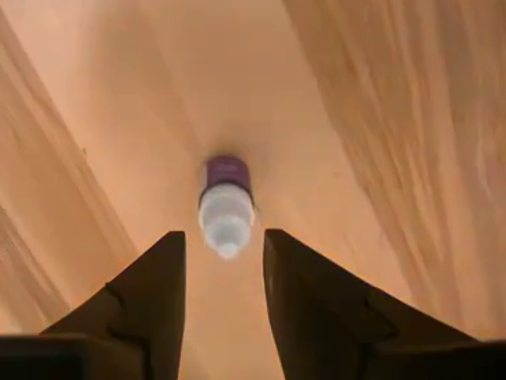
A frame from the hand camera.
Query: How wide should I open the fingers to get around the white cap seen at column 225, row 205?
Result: I'd estimate 1.6 centimetres.
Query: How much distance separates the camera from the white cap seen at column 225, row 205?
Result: Estimated at 14.1 centimetres.
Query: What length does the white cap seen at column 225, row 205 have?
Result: It's about 2.4 centimetres long.
